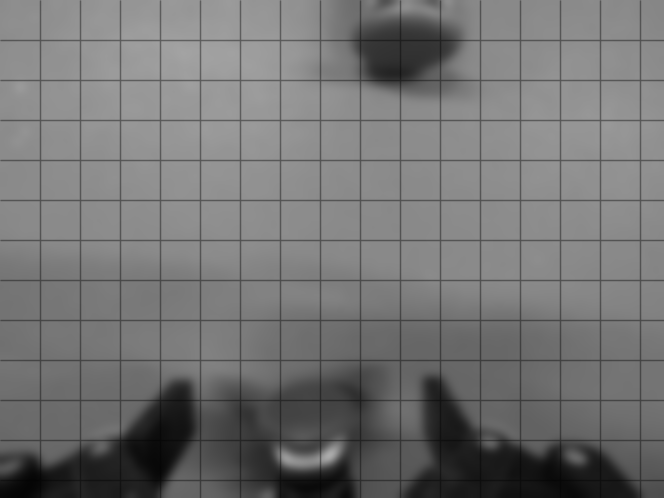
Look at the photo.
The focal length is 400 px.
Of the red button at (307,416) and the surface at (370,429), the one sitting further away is the surface at (370,429).
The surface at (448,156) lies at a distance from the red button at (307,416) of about 4.5 inches.
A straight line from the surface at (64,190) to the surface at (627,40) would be 9.2 inches long.
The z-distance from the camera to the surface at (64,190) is 6.4 inches.
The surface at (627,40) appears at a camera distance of 6.2 inches.
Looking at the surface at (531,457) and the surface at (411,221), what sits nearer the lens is the surface at (531,457).
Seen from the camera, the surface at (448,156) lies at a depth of 6.4 inches.
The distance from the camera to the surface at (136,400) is 6.9 inches.
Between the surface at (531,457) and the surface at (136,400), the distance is 6.2 inches.
